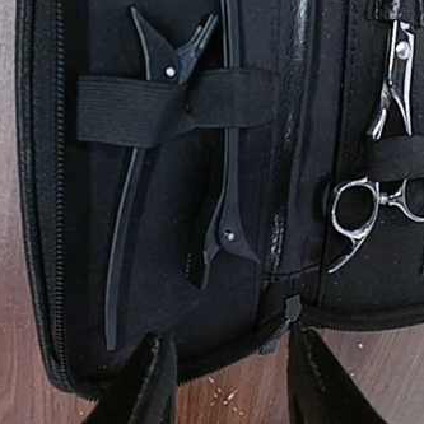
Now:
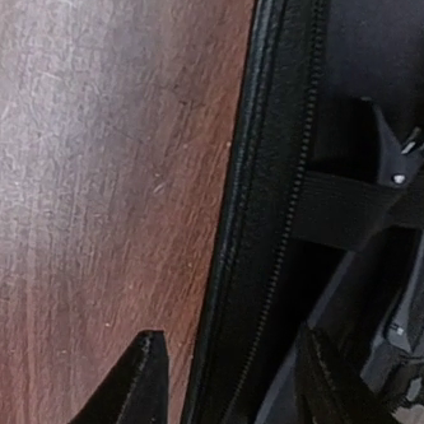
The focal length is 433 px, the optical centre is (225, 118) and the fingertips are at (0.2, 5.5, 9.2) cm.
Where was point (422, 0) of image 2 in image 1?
out of view
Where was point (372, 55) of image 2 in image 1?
out of view
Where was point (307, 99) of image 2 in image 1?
[56, 7]
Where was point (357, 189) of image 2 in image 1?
[128, 86]
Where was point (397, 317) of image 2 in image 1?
[227, 223]
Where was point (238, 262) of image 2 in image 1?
[34, 171]
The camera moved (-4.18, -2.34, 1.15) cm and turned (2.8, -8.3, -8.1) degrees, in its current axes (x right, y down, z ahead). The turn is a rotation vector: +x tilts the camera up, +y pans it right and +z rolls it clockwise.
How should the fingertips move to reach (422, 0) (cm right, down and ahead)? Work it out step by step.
Same point in image 1: out of view, so can't triangulate
Depth ≈ 12.1 cm
Right of the camera ≈ 6.1 cm
Down from the camera ≈ -3.6 cm
Offset = (right, down, depth) - fingertips = (6.1, -3.6, 12.1) - (0.2, 5.5, 9.2) = (5.9, -9.1, 2.9) cm
Is that point where the fingertips would close? no
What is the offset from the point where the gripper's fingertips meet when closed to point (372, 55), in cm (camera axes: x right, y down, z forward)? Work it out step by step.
Same point in image 1: out of view, so can't triangulate
Depth ≈ 11.6 cm
Right of the camera ≈ 4.1 cm
Down from the camera ≈ -1.8 cm
Offset = (right, down, depth) - fingertips = (4.1, -1.8, 11.6) - (0.2, 5.5, 9.2) = (3.9, -7.3, 2.4) cm
Is that point where the fingertips would close? no
